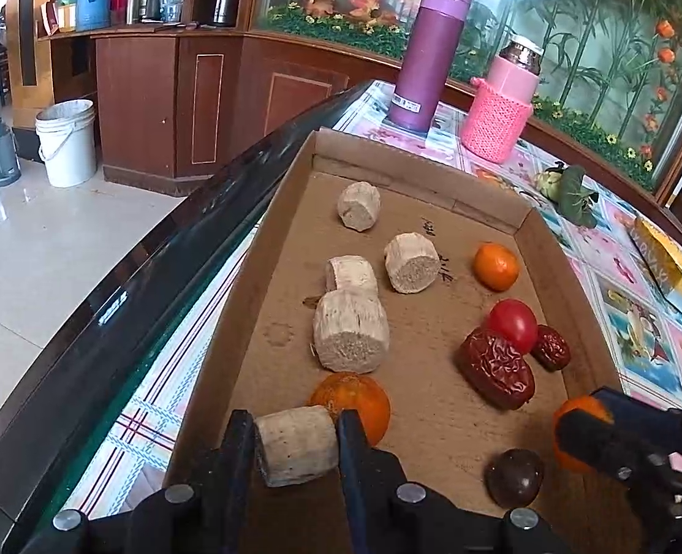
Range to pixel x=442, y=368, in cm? ~18.3 centimetres
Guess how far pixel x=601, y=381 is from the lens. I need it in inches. ~7.0 inches
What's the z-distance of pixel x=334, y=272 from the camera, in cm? ~17.9 centimetres
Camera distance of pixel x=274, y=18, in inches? ~46.3 inches
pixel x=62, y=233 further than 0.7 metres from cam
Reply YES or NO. YES
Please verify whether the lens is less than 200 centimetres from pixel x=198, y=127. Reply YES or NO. YES
